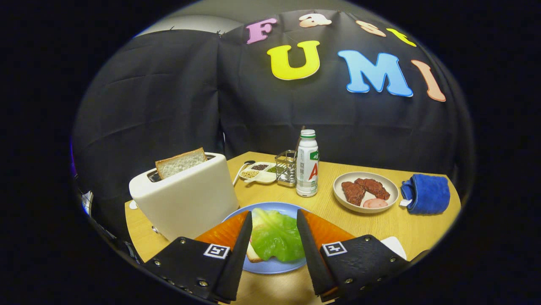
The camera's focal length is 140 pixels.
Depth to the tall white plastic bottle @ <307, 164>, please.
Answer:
Approximately 34.7 centimeters
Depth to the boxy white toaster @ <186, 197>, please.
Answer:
Approximately 19.6 centimeters
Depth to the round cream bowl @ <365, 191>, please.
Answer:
Approximately 33.1 centimeters
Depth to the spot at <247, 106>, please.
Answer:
Approximately 76.7 centimeters
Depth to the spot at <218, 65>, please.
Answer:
Approximately 75.7 centimeters
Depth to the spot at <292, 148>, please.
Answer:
Approximately 72.5 centimeters
